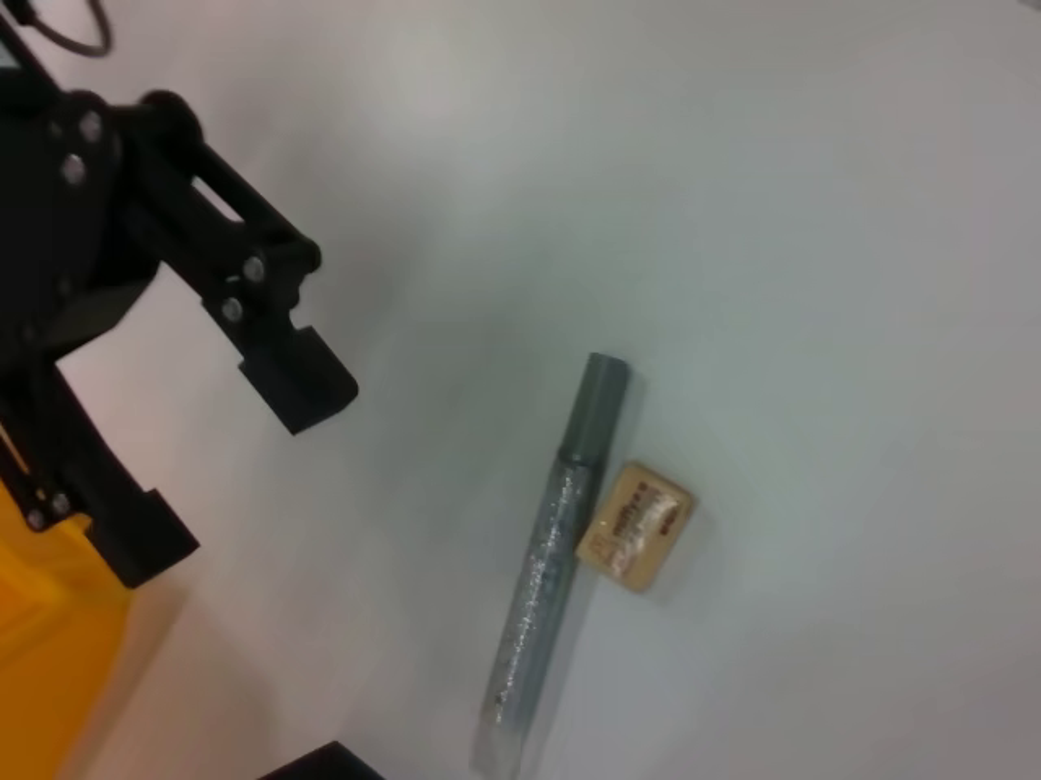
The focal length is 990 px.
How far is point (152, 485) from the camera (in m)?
0.359
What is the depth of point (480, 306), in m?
0.320
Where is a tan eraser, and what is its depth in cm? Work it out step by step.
Pixel: (630, 537)
Opposite edges: (610, 574), (663, 480)
Apparent span = √((663 − 610)² + (574 − 480)²) = 108 px
True span ≈ 3.1 cm
Depth = focal length × true span / apparent span = 990 × 3.1 / 108 = 28.4 cm
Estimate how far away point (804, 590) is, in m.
0.277
